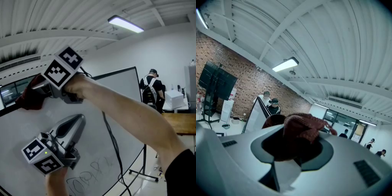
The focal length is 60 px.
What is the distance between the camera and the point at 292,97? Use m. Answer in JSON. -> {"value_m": 3.45}
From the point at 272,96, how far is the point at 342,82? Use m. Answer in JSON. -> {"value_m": 2.64}
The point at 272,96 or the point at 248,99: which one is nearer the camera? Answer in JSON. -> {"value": "point at 248,99"}
